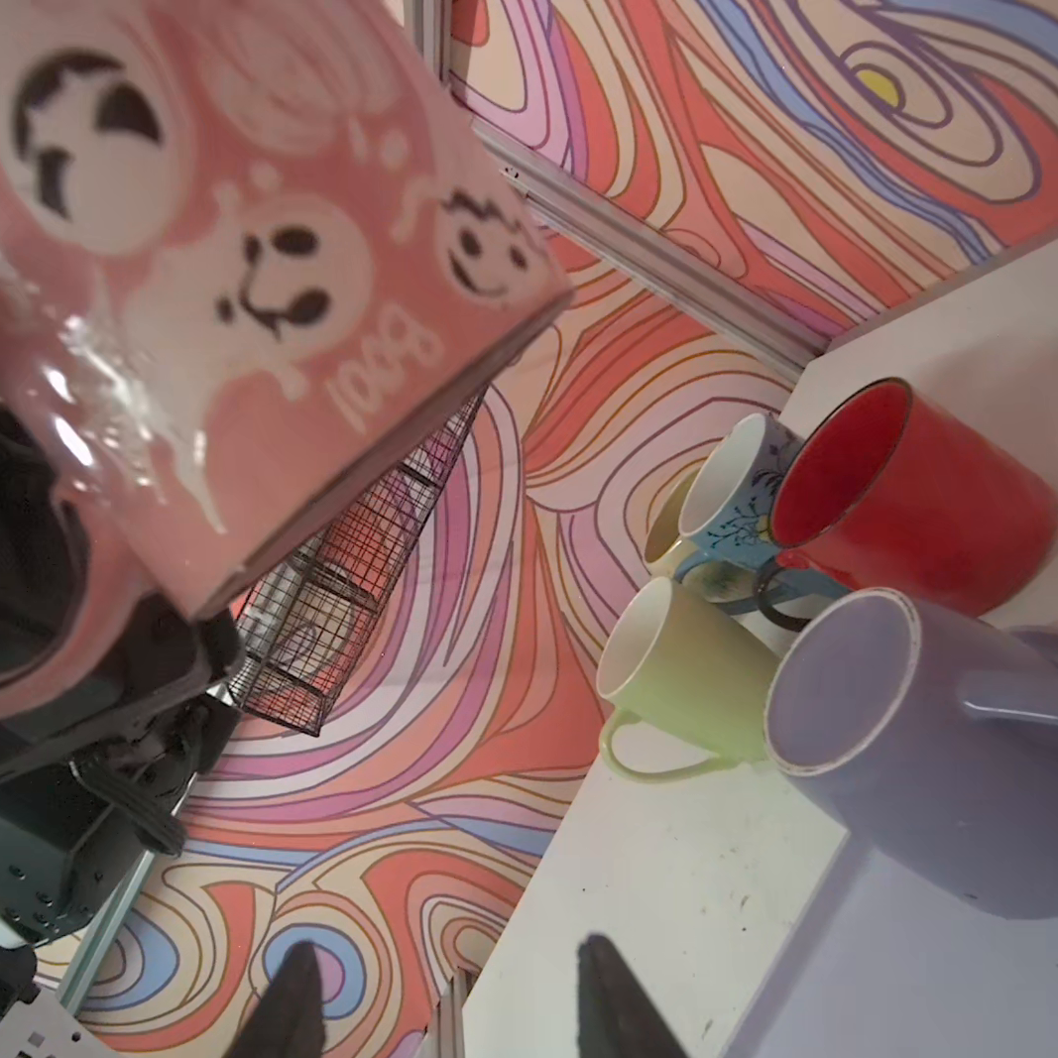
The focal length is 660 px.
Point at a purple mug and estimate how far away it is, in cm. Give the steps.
Pixel: (967, 742)
Opposite edges: (942, 888), (1043, 653)
Size in pixels = √((1043 − 942)² + (888 − 653)²) = 256 px
Actual size ≈ 8.3 cm
Distance from the camera = focal length × actual size ÷ size in pixels = 660 × 8.3 ÷ 256 = 21.4 cm
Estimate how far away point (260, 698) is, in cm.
70.8
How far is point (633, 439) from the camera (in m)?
0.721
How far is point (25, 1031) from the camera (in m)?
0.397
